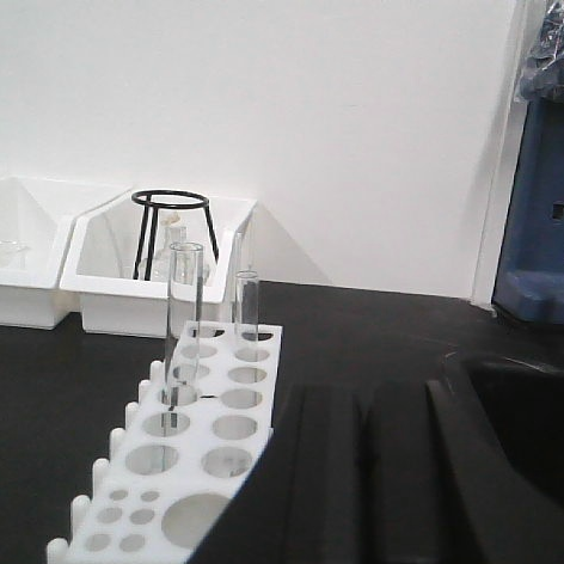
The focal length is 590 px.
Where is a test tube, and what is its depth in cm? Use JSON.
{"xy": [185, 269], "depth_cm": 31.5}
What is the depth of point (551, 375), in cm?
64.7
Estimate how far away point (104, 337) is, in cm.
60.4
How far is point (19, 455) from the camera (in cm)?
41.5
